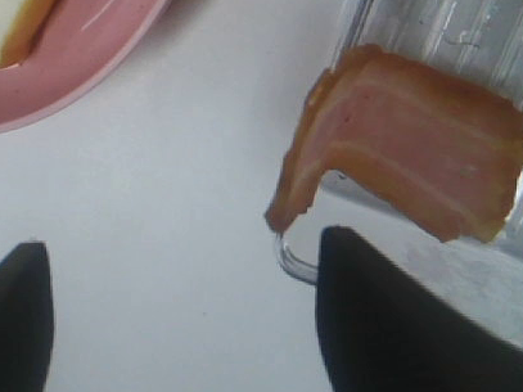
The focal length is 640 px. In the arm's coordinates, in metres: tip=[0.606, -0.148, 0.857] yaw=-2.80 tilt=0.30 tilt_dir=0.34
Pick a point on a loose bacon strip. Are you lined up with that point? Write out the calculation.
Loose bacon strip: pixel (404, 157)
Spot straight below the gripper: (262, 95)
Error right in the picture ~ 0.046 m
Error up in the picture ~ -0.008 m
Picture right, in the arm's axes = (cos(yaw), sin(yaw)) = (cos(-2.80), sin(-2.80)) = (-0.942, -0.335)
Picture up, in the arm's axes = (-sin(yaw), cos(yaw)) = (0.335, -0.942)
Move = error right * picture right + error up * picture up = 0.046 * (-0.942, -0.335) + (-0.008) * (0.335, -0.942) = (-0.046, -0.008) m
New position = tip + move = (0.606, -0.148) + (-0.046, -0.008) = (0.560, -0.156) m
Distance to move = sqrt((-0.046)**2 + (-0.008)**2) = 0.047 m
Lined up (within 0.02 m)? 0.047 >= 0.02, so no
